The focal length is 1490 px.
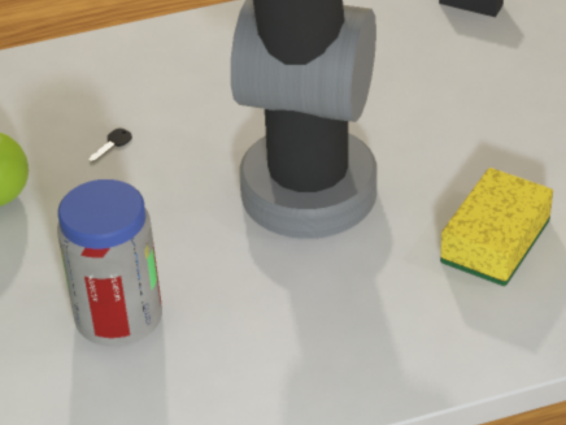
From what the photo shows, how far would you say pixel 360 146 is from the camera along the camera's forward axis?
4.418 feet

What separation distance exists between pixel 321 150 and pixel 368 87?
0.217 feet

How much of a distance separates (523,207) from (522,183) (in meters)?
0.030

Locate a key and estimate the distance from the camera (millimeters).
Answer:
(113, 141), 1414 millimeters

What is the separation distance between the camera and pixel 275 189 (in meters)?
1.309

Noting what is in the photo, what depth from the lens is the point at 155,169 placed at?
1.387 meters

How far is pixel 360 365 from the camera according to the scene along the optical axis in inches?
47.32

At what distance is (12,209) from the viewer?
1.353 metres

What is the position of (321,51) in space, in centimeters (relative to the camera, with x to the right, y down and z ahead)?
(3.1, -12.8, 119.5)

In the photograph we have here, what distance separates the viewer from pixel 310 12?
1157 mm

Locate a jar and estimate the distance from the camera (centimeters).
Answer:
(109, 261), 115.3 centimeters

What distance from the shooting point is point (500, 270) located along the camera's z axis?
4.100 feet

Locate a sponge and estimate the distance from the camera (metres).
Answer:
(496, 226), 1.260 metres

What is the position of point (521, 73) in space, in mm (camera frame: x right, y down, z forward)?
(234, -137, 1472)

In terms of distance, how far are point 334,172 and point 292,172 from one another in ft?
0.121

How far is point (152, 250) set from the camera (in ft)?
3.897

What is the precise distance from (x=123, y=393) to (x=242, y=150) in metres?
0.307
